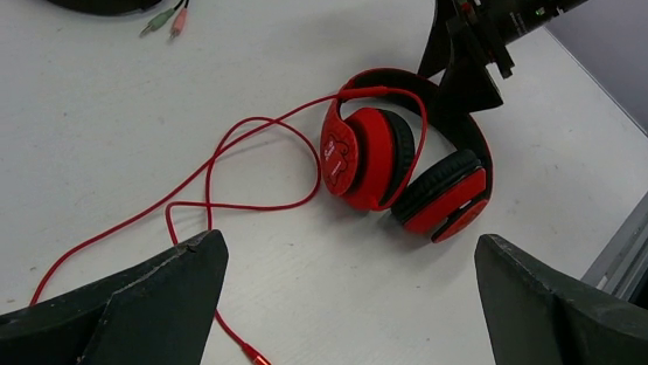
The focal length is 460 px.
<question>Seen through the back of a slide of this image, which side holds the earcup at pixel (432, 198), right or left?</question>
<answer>left</answer>
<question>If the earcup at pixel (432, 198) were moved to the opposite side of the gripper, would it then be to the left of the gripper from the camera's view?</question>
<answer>yes</answer>
